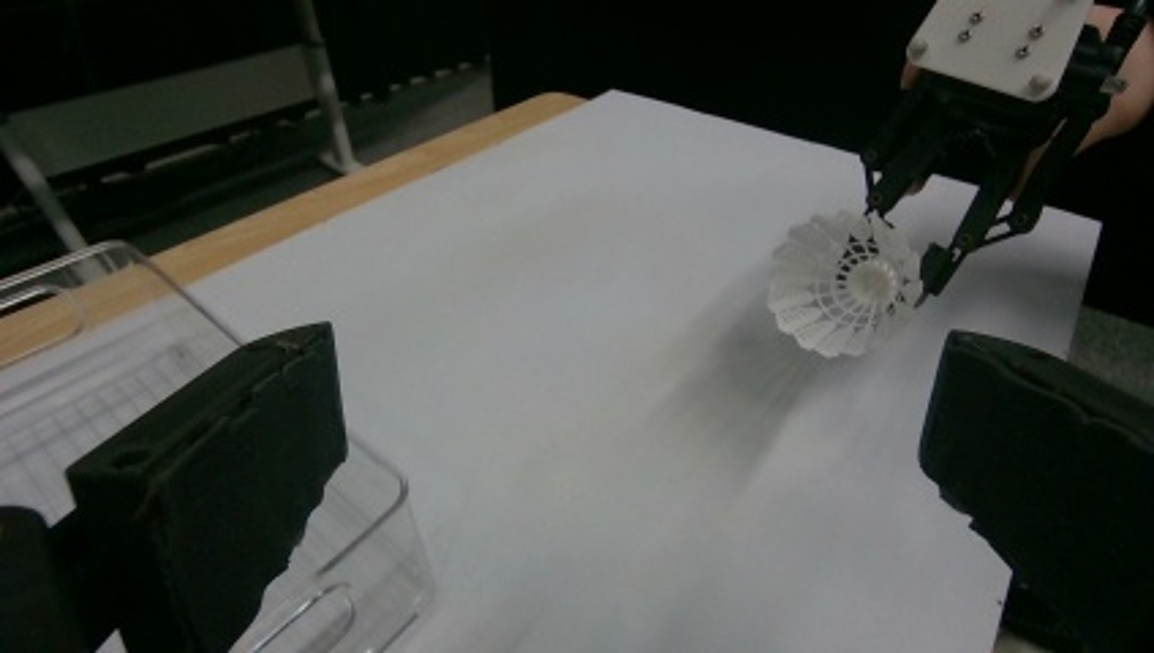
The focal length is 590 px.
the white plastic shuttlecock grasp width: 7.0 cm.
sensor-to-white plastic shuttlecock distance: 28.5 cm.
